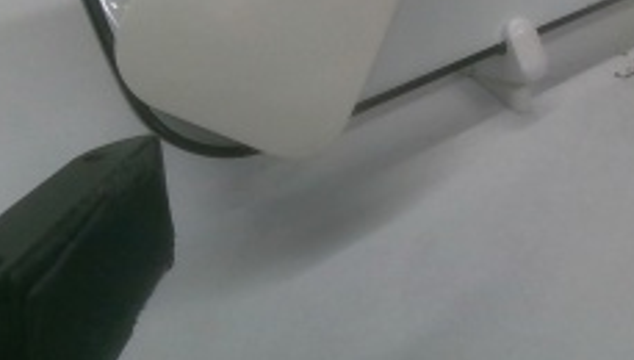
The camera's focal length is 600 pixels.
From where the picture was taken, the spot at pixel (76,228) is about 74 millimeters away.
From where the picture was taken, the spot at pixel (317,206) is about 198 millimeters away.
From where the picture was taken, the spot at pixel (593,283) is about 177 millimeters away.
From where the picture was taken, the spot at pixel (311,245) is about 188 millimeters away.
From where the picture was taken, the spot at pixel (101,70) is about 243 millimeters away.
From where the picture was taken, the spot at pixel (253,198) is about 201 millimeters away.
